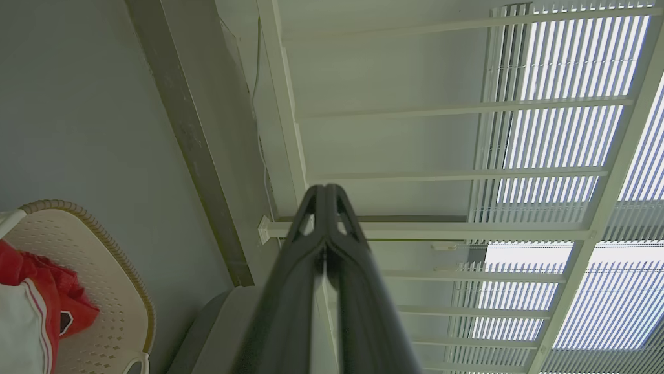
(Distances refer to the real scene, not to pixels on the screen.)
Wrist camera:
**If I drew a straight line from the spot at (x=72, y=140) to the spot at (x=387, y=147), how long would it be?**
about 78.8 centimetres

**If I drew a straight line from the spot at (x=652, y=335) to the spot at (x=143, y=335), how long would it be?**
about 172.1 centimetres

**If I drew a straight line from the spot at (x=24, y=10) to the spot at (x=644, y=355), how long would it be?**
about 211.3 centimetres

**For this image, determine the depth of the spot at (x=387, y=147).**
about 99.3 centimetres

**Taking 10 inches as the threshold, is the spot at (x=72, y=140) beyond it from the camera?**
yes

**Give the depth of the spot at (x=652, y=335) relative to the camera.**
about 121.7 centimetres

